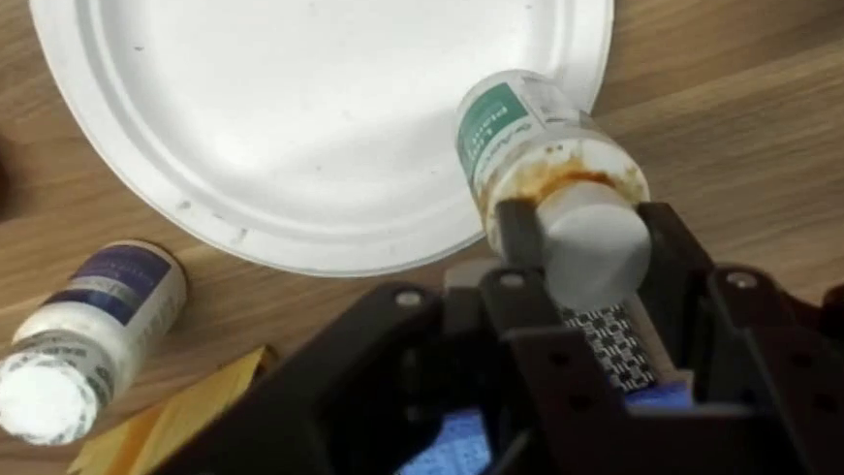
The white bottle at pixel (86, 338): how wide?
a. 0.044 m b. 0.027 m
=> a
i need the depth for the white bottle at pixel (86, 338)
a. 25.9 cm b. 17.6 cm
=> a
